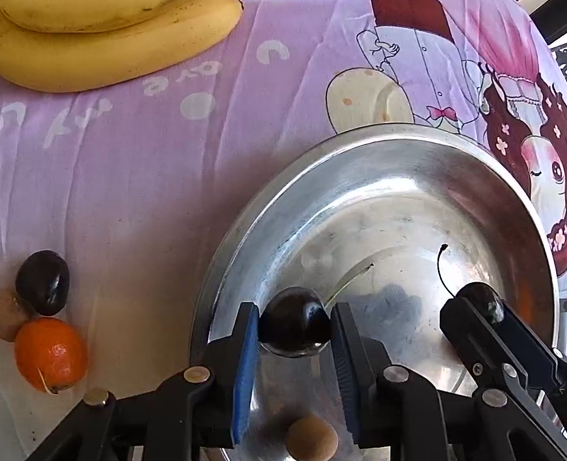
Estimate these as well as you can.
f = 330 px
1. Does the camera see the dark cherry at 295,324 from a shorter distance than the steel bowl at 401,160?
yes
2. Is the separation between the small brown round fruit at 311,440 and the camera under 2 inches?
no
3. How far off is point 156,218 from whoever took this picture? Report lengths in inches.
Roughly 6.0 inches from the viewpoint.
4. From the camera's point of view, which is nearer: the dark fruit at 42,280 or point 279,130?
The nearer one is the dark fruit at 42,280.
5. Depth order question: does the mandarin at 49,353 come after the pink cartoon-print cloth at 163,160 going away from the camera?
no
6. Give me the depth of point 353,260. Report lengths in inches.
The depth is 6.9 inches.
